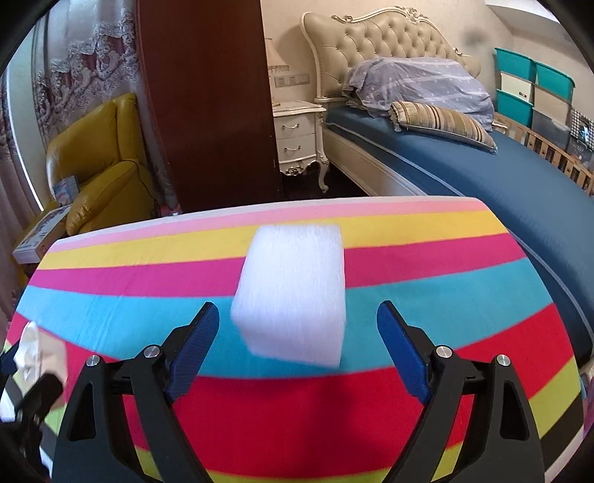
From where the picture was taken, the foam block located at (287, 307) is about 9.8 cm away.
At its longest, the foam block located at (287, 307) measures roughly 8.0 cm.
